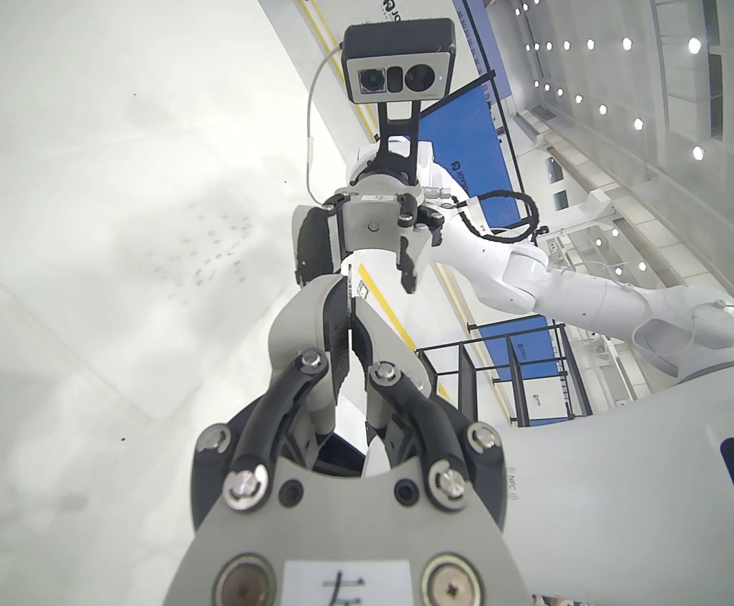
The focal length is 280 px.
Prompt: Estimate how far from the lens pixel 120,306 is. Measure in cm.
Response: The depth of pixel 120,306 is 20.2 cm.

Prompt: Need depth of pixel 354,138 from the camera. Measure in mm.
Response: Pixel 354,138 has a depth from the camera of 2503 mm.

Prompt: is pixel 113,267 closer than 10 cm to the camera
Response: No.

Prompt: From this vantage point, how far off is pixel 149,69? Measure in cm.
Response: The camera is separated from pixel 149,69 by 25.5 cm.

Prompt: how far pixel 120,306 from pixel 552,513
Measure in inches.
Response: Measured point to point, pixel 120,306 and pixel 552,513 are 19.3 in apart.

